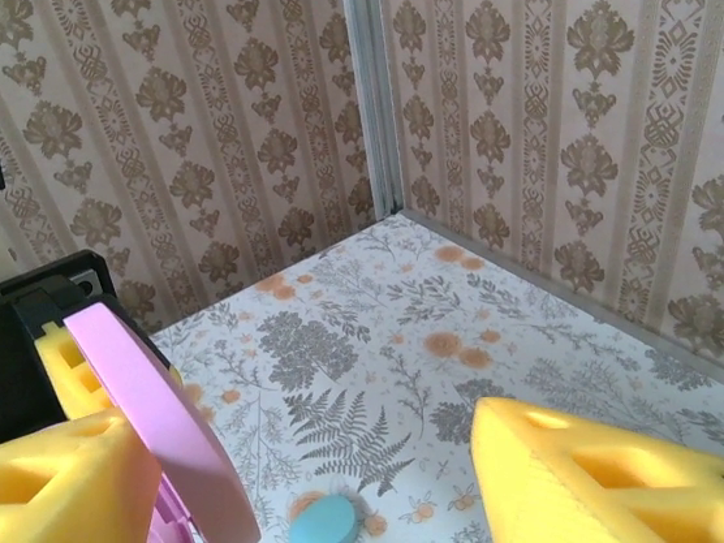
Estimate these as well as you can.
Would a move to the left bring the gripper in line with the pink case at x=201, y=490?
Yes

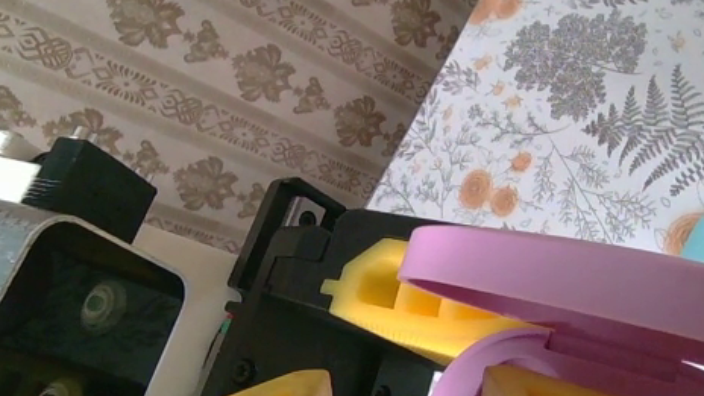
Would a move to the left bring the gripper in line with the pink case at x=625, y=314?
No

